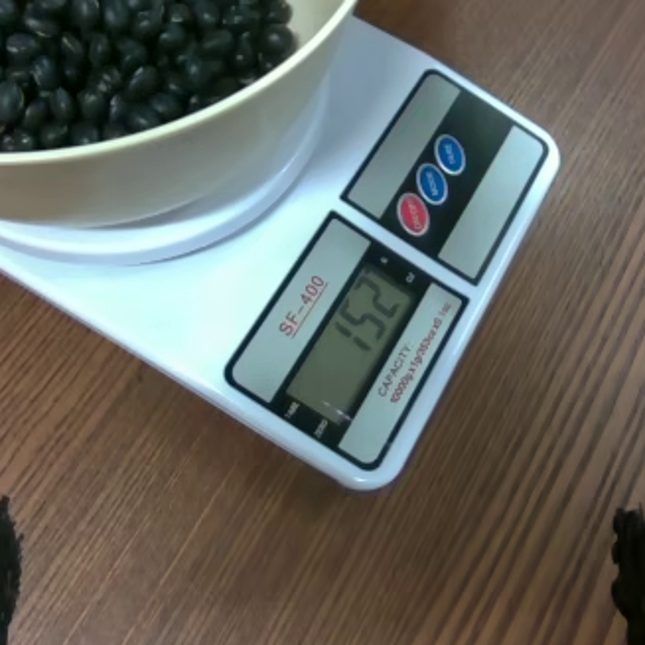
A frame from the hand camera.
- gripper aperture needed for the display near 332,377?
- 0.021 m.
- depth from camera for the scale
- 0.208 m.
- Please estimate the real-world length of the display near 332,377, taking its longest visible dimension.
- 0.050 m.
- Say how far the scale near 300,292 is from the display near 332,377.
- 0.029 m.
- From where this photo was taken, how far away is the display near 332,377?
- 0.203 m.
